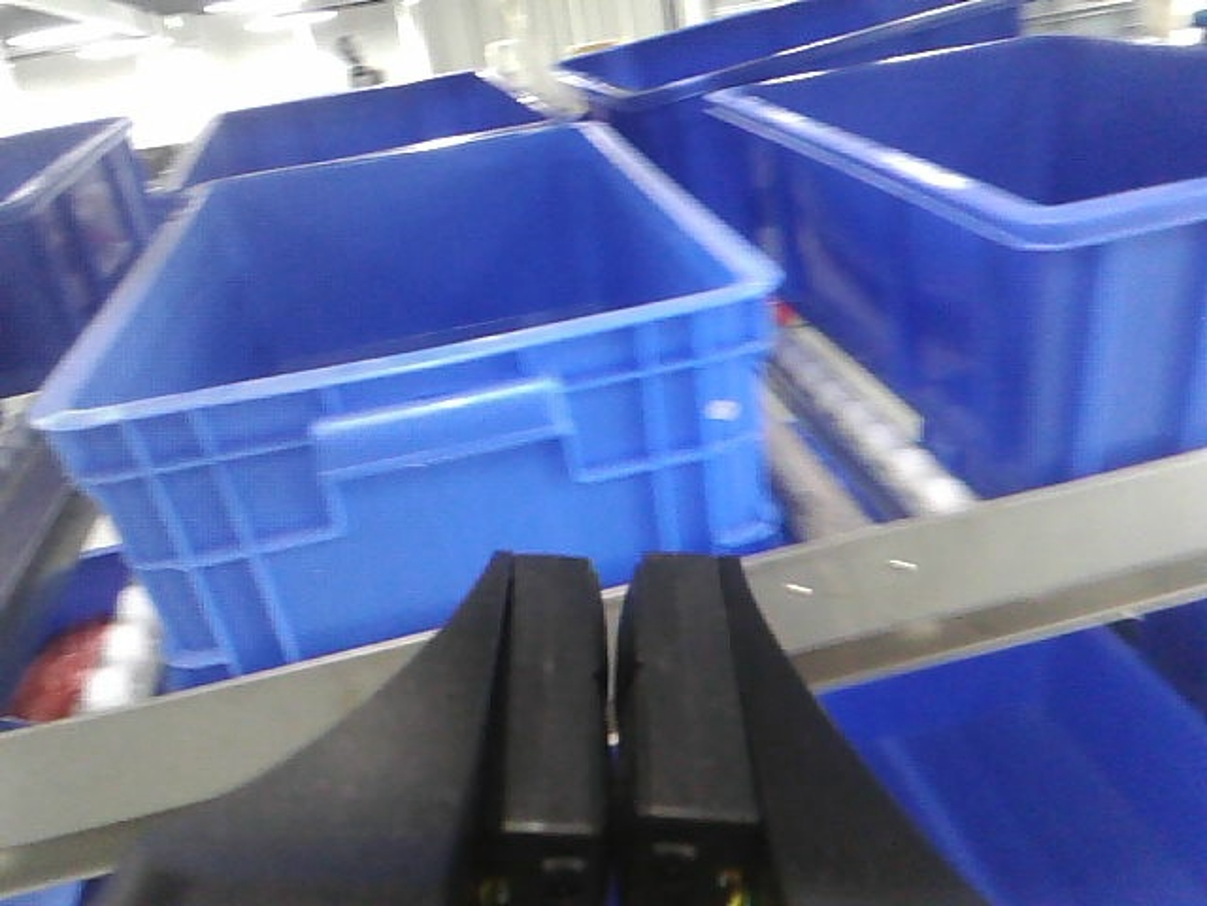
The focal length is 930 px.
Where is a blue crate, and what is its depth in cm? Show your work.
Location: (370, 372)
Edges: (67, 467), (767, 297)
Size in the image = √((767 − 67)² + (467 − 297)²) = 720 px
Actual size ≈ 31.3 cm
Distance from the camera = focal length × actual size ÷ size in the image = 930 × 31.3 ÷ 720 = 40.4 cm
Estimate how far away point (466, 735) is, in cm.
8.2
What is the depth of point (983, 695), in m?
1.034
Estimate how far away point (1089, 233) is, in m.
0.441
